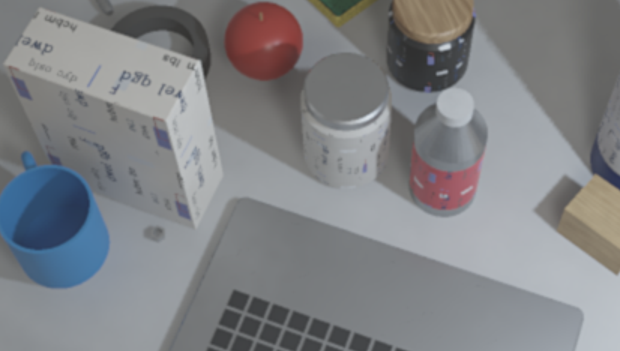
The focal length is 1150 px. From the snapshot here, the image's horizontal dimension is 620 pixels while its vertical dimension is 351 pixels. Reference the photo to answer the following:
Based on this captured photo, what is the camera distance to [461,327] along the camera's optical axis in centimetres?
100.1

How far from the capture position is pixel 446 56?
42.04 inches

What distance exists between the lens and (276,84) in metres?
1.137

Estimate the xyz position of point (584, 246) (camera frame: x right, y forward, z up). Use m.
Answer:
(0.245, 1.036, -0.063)

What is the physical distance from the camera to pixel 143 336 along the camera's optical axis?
101.8 centimetres

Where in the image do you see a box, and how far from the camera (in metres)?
(119, 114), 0.914 metres

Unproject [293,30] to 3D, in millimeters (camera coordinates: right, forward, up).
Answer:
(-16, 1095, 139)

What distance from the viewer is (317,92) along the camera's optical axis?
99.0 centimetres

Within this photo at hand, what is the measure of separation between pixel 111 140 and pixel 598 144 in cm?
43.8

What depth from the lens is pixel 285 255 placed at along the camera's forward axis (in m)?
1.037

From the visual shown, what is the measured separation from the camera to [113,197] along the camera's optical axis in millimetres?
1079

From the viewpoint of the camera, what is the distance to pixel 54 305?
1034mm
